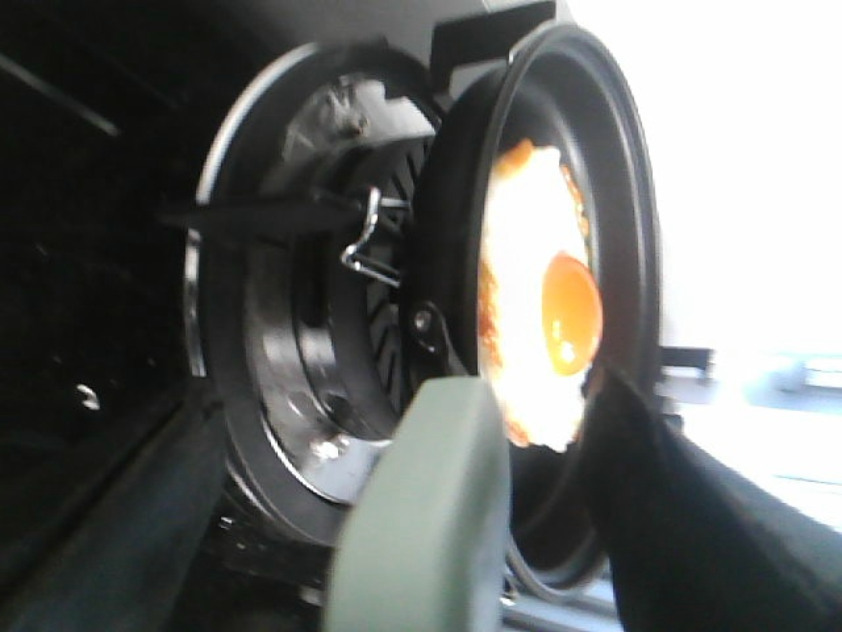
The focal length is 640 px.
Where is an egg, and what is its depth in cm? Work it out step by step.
Location: (540, 306)
Edges: (540, 148), (540, 444)
Size in pixels = 444 − 148 = 296 px
Physical size ≈ 9.4 cm
Distance from the camera = focal length × physical size ÷ size in pixels = 640 × 9.4 ÷ 296 = 20.3 cm
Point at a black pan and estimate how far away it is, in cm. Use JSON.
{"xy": [559, 95], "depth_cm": 21.1}
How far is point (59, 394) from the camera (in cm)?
14.7
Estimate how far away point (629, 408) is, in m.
0.101
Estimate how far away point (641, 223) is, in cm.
25.9
